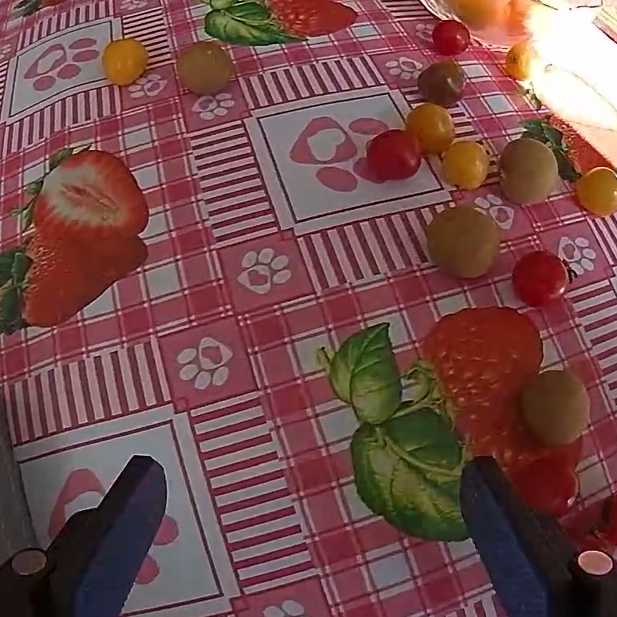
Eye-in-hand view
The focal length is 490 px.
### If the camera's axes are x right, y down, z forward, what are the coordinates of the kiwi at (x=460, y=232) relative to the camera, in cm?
(5.2, -3.5, 16.5)

